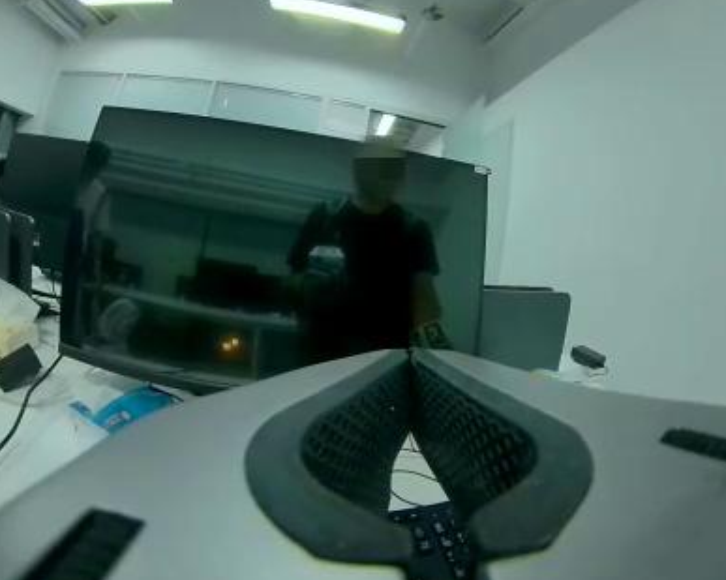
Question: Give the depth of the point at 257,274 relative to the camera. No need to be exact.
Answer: 40 cm.

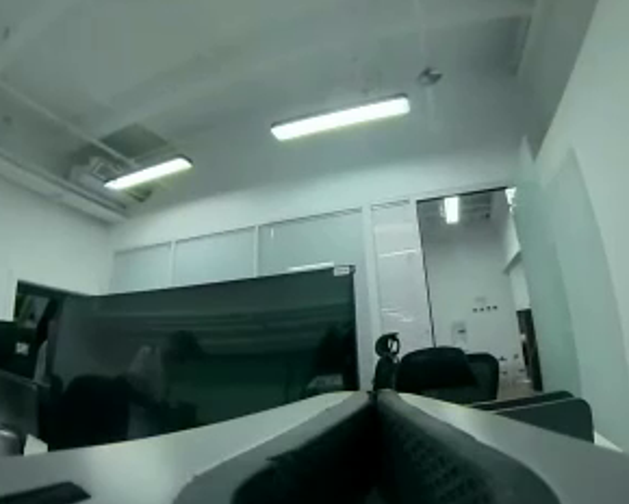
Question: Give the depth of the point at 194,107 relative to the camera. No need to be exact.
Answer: 411 cm.

